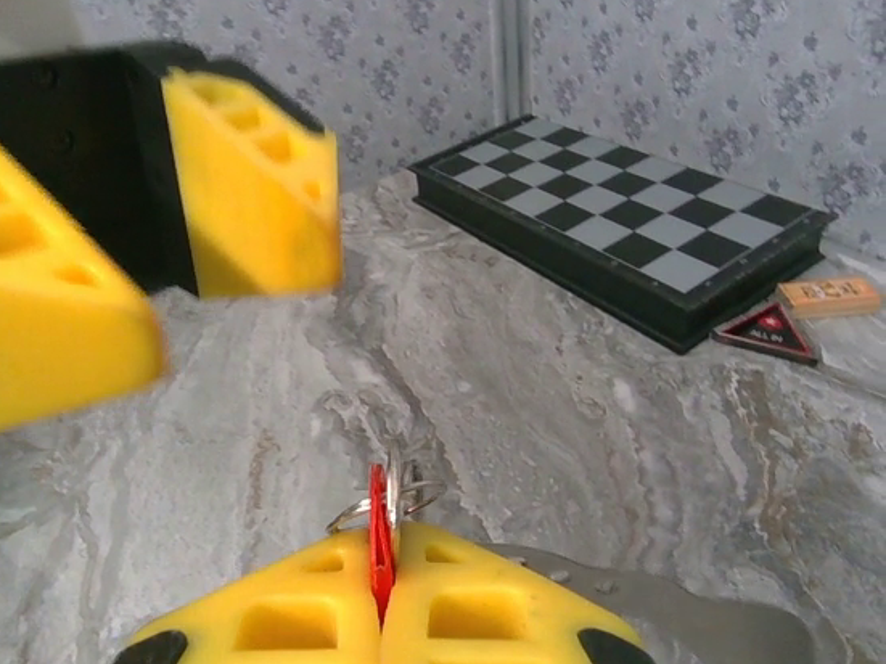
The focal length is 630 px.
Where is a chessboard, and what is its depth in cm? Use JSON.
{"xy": [672, 246], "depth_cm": 50.2}
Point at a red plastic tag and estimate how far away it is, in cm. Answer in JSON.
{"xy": [380, 536], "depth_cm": 7.9}
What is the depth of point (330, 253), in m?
0.13
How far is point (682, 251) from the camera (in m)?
0.50
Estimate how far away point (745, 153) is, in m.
0.61
